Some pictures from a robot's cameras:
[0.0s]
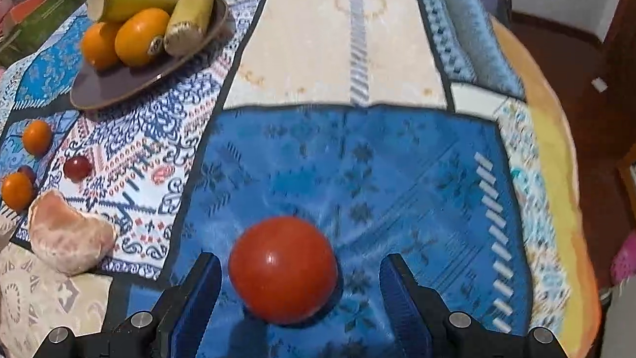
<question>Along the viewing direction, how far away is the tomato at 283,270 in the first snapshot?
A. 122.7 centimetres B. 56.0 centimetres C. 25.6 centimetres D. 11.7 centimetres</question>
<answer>D. 11.7 centimetres</answer>
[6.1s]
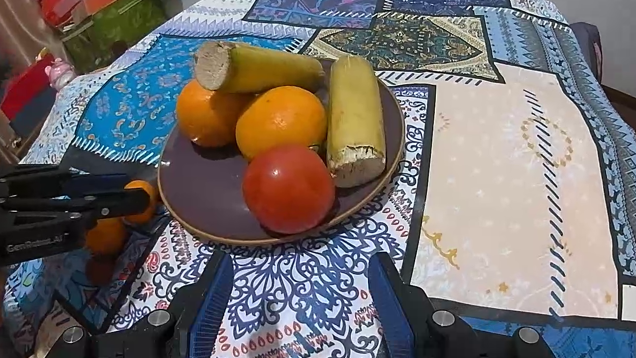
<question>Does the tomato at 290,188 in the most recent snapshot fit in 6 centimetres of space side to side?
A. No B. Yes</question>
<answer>B. Yes</answer>
